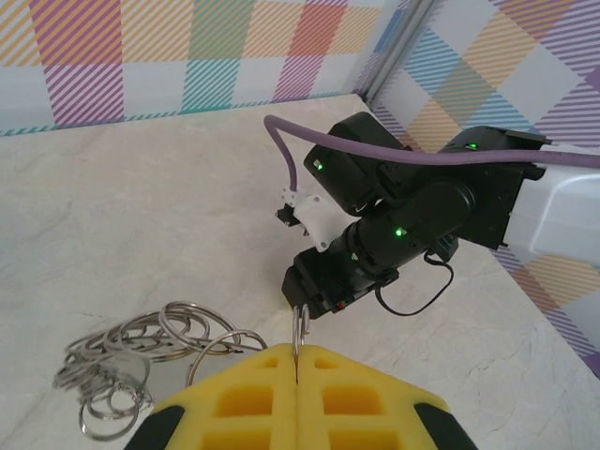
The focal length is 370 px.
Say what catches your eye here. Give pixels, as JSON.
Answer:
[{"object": "keyring", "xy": [142, 352]}]

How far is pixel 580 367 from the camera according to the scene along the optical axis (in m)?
0.553

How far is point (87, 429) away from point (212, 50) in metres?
0.479

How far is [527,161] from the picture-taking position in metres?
0.220

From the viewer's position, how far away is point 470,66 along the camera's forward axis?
0.646m

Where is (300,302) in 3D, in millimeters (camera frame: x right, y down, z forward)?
(6, 80, 387)

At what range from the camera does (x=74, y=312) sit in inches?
14.08

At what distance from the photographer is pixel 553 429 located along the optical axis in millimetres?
473

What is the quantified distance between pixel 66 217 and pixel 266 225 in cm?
23.6

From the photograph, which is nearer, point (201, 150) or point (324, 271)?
point (324, 271)

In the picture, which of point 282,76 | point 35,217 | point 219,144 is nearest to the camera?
point 35,217

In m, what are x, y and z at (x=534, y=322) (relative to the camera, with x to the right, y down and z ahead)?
(0.378, 0.151, 0.574)

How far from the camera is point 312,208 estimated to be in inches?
15.07

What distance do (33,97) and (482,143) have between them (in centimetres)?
49.4

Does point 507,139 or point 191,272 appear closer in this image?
point 507,139

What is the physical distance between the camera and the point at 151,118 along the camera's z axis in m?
0.558

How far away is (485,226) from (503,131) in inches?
2.88

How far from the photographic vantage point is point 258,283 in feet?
1.463
